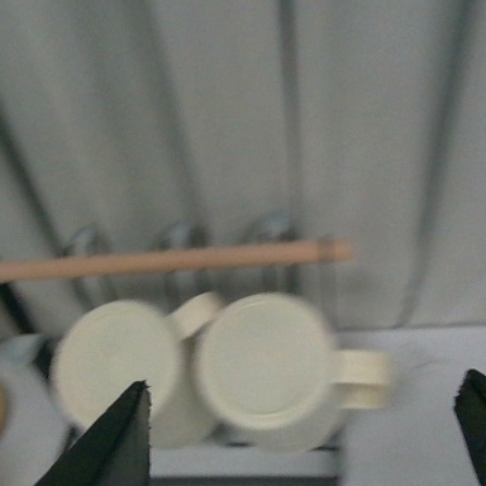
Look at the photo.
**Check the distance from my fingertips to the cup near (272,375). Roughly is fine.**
16 cm

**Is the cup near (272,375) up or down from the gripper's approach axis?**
down

